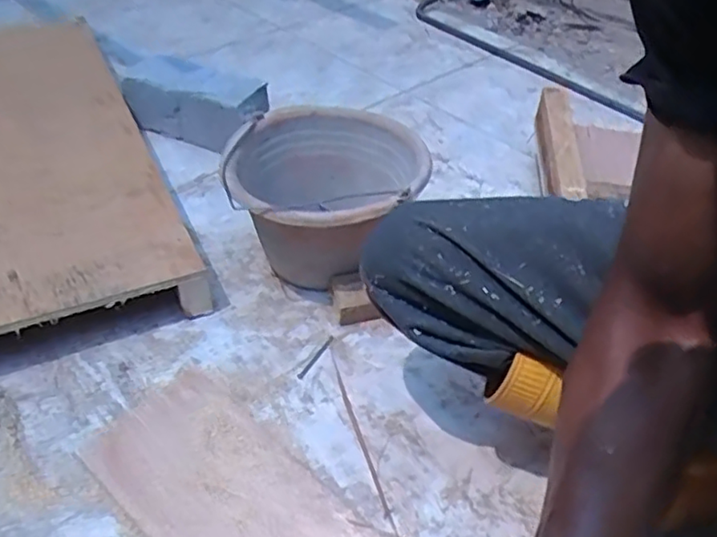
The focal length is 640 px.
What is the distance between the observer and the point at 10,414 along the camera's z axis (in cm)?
70.0

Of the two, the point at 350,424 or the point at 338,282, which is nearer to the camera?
the point at 350,424

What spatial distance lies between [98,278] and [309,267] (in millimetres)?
255

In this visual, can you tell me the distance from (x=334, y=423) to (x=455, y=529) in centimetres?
16.5

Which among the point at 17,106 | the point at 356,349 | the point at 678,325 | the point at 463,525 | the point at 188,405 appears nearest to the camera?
the point at 678,325

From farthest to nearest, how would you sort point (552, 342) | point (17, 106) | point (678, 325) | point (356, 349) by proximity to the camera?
point (17, 106) > point (356, 349) > point (552, 342) > point (678, 325)

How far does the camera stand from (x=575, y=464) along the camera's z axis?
1.235 feet

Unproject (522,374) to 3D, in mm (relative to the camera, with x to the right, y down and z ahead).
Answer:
(136, 88, 531)

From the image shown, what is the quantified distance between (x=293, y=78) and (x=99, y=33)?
1.204 ft

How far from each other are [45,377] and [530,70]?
3.602 ft

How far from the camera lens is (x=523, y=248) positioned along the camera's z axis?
20.60 inches

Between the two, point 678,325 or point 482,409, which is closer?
point 678,325

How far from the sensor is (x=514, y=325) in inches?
20.06

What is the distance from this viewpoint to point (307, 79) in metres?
1.25

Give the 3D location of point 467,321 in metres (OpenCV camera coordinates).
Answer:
(0.092, 0.045, 0.539)

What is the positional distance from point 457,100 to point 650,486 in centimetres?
100.1

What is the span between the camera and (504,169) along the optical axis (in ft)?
3.55

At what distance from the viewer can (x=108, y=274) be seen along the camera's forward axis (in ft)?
2.48

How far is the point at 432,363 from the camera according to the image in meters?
0.76

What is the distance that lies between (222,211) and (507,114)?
0.60m

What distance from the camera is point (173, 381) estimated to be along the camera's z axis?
71.4 centimetres

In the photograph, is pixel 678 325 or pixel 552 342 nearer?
pixel 678 325

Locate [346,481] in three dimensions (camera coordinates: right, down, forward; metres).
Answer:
(-0.012, 0.215, 0.648)
